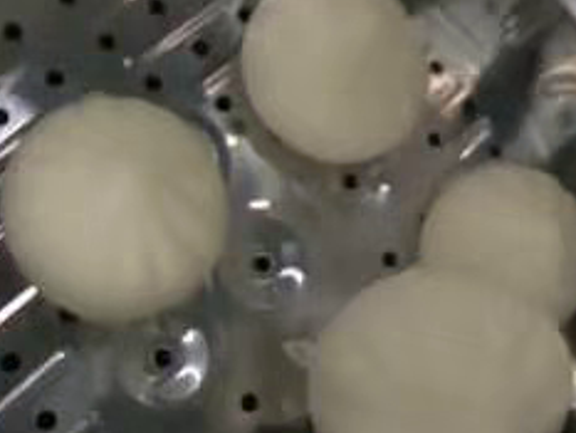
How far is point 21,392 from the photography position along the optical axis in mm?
288

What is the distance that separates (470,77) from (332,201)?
8.7 cm

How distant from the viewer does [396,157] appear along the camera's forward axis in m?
0.343

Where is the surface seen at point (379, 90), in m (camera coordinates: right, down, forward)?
(0.035, -0.047, 0.306)

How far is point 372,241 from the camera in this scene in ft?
1.089

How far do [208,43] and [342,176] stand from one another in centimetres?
7.5

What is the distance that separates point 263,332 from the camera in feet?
1.029

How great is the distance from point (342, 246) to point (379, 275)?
0.019 m

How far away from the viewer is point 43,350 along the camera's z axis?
0.293 meters

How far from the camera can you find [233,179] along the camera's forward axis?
0.326 m

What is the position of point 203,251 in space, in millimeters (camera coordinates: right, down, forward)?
(-27, 12, 278)

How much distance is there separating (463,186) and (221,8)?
12.2cm

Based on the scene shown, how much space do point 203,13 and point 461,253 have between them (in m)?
0.141

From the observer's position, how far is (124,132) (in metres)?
0.273

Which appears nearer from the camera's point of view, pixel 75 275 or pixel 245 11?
pixel 75 275

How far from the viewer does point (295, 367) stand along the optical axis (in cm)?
31.2

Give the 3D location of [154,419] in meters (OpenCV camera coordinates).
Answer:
(-0.046, 0.072, 0.296)

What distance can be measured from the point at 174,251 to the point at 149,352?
0.167 feet

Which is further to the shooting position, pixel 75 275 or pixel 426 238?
pixel 426 238

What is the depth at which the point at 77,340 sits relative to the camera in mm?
297
